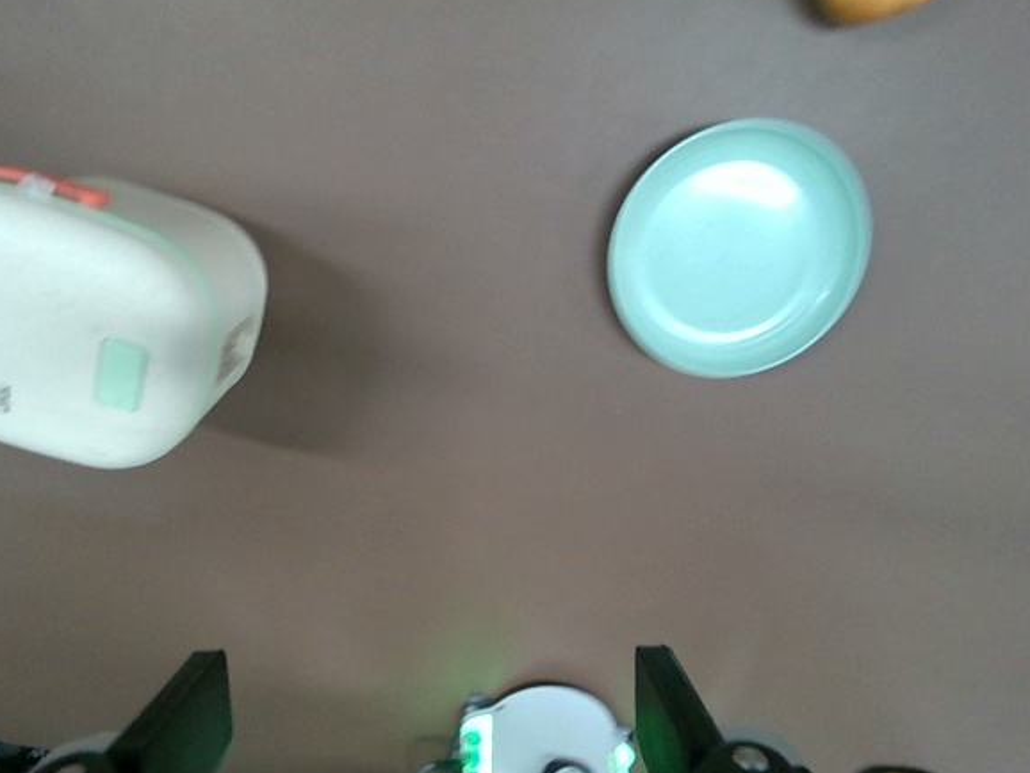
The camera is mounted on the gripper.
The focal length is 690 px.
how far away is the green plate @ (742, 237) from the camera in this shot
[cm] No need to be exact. about 55 cm
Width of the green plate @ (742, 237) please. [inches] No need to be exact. about 8 in
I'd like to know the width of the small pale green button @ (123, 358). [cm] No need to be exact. about 3 cm
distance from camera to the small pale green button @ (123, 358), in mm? about 411 mm
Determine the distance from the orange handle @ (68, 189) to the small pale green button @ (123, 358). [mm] about 111 mm
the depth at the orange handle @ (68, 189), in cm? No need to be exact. about 42 cm
